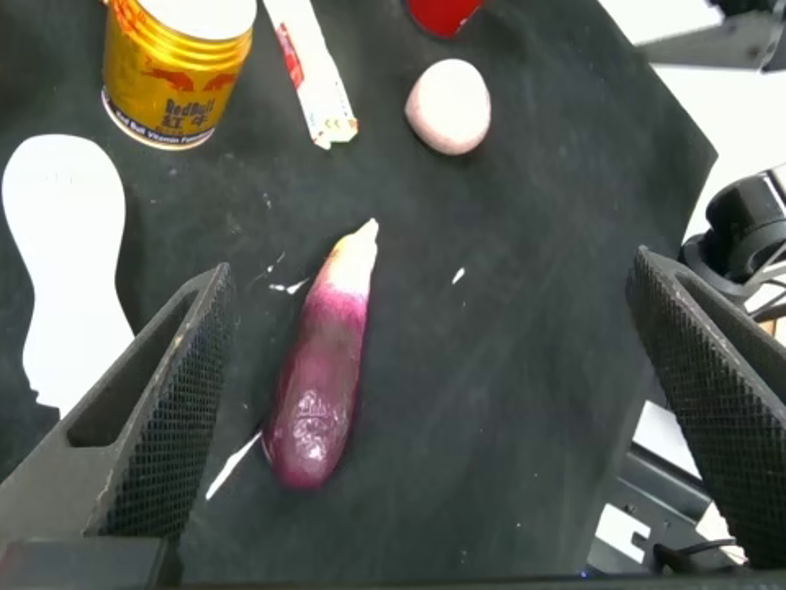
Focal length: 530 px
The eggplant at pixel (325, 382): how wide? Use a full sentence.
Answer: Side to side, the width of the eggplant at pixel (325, 382) is about 3.4 cm.
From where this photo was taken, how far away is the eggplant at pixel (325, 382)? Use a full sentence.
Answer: The eggplant at pixel (325, 382) sits 25.9 cm from the camera.
